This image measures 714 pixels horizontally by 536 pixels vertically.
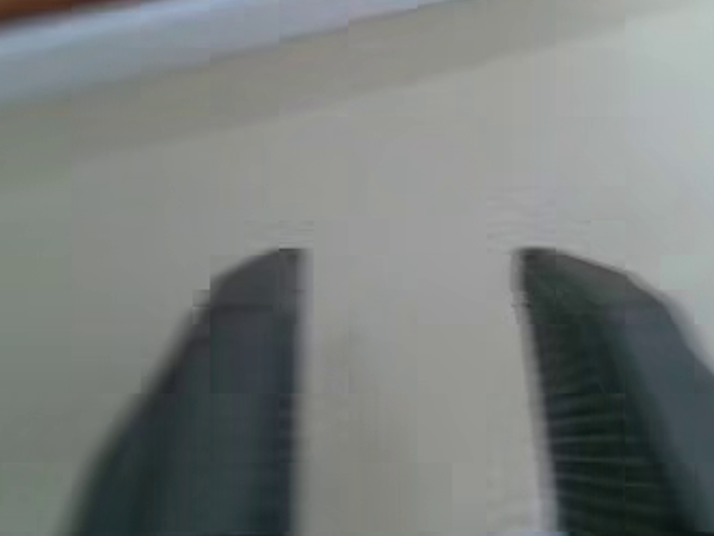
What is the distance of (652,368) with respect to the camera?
0.07 m

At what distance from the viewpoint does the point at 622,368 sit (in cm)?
7.2

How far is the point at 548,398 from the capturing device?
9.0 centimetres

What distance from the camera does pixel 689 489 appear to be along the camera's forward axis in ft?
0.20
